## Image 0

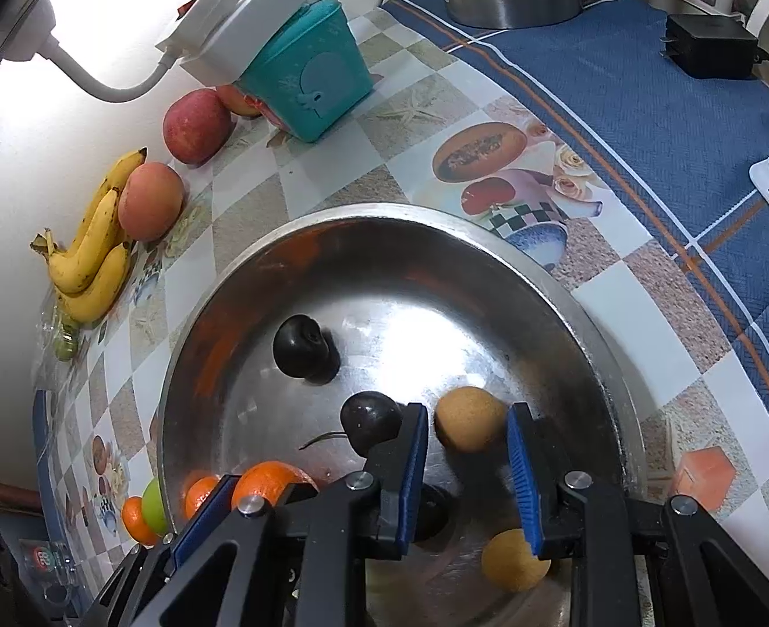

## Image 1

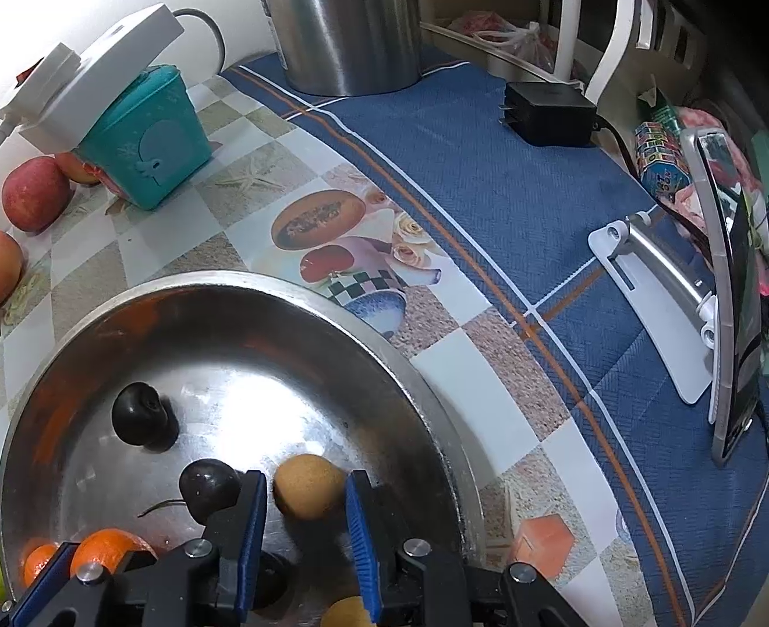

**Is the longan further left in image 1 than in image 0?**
Yes.

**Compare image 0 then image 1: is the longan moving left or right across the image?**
Left.

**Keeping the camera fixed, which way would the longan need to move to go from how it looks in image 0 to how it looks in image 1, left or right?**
Left.

